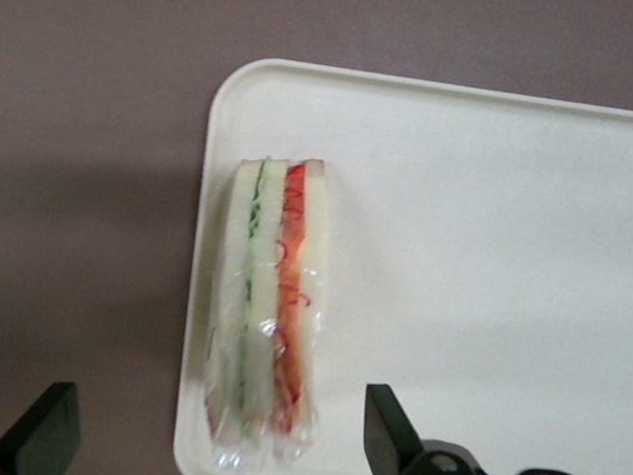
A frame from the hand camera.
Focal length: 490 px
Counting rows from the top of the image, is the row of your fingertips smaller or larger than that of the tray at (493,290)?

Larger.

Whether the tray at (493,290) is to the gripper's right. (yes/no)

Yes.

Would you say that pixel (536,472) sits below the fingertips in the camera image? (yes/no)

Yes.

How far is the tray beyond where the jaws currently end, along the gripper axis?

About 0.124 m.

